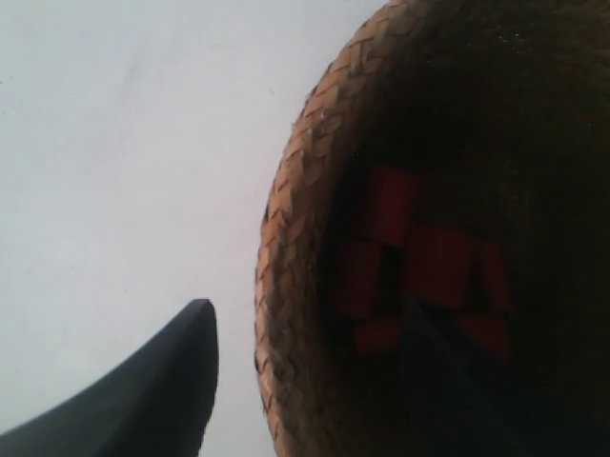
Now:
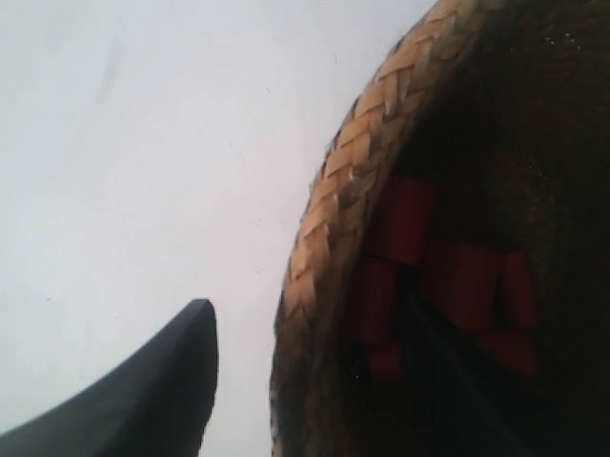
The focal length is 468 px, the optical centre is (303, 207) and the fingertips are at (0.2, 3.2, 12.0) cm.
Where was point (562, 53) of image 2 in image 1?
[517, 53]
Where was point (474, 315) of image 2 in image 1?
[451, 295]
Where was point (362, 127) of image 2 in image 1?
[333, 79]
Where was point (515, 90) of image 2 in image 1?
[484, 92]
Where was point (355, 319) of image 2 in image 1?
[343, 295]
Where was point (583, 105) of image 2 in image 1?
[544, 105]
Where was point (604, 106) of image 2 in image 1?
[561, 105]
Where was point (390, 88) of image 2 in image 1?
[355, 53]
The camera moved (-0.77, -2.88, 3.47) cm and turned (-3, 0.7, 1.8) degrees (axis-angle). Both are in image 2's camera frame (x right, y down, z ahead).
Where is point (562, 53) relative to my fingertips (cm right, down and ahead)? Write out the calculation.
In image 1: (517, 53)
Lens distortion: small
Corrected for the turn = (517, 53) rotated by (3, -0.7, -1.8) degrees = (509, 20)
Parallax in x = 509 − 562 = -53 px
Pixels from centre = 509 − 303 = 206 px
Depth = (focal length × move right − pixels from centre × move ahead) ÷ parallax = (468 × (-0.77) − 206 × 3.47) ÷ (-53) = (-360.36 − 714.82) ÷ (-53) = -1075.18 ÷ (-53) = 20.3 cm
Right of the camera = (x − centre x) × depth ÷ focal length = (562 − 303) × 20.3 ÷ 468 = 11.2 cm
Down from the camera = (y − centre y) × depth ÷ focal length = (53 − 207) × 20.3 ÷ 468 = -6.7 cm
Offset = (right, down, depth) − fingertips = (11.2, -6.7, 20.3) − (0.2, 3.2, 12.0) = (11.0, -9.9, 8.3) cm
Between the fingers? no
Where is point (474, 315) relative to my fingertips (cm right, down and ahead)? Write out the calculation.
In image 1: (451, 295)
Lens distortion: small
Corrected for the turn = (451, 295) rotated by (3, -0.7, -1.8) degrees = (446, 265)
Parallax in y = 265 − 315 = -50 px
Pixels from centre = 265 − 207 = 58 px
Depth = (focal length × move down − pixels from centre × move ahead) ÷ parallax = (468 × (-2.88) − 58 × 3.47) ÷ (-50) = (-1347.84 − 201.26) ÷ (-50) = -1549.1 ÷ (-50) = 31.0 cm
Right of the camera = (x − centre x) × depth ÷ focal length = (474 − 303) × 31.0 ÷ 468 = 11.3 cm
Down from the camera = (y − centre y) × depth ÷ focal length = (315 − 207) × 31.0 ÷ 468 = 7.2 cm
Offset = (right, down, depth) − fingertips = (11.3, 7.2, 31.0) − (0.2, 3.2, 12.0) = (11.1, 4.0, 19.0) cm
Between the fingers? no
